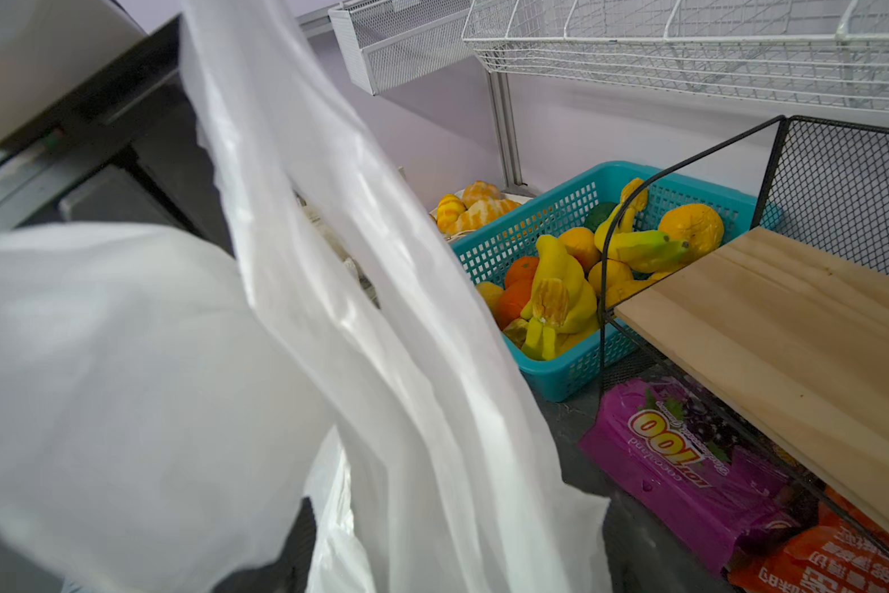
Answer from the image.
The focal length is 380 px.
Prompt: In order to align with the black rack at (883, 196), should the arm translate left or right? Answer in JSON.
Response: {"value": "right"}

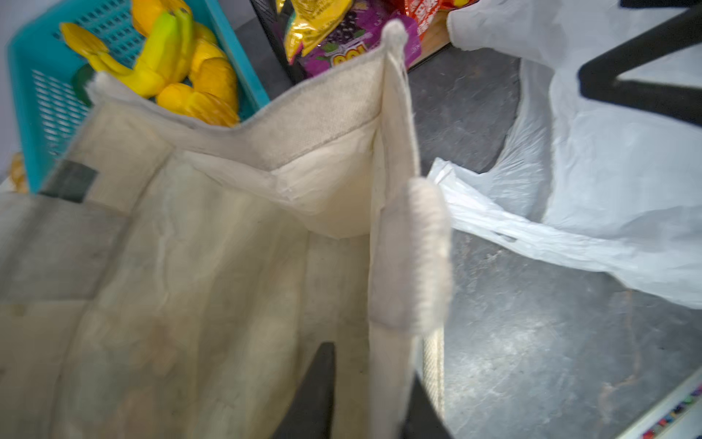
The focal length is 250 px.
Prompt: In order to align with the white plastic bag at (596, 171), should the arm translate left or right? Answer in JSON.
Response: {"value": "right"}

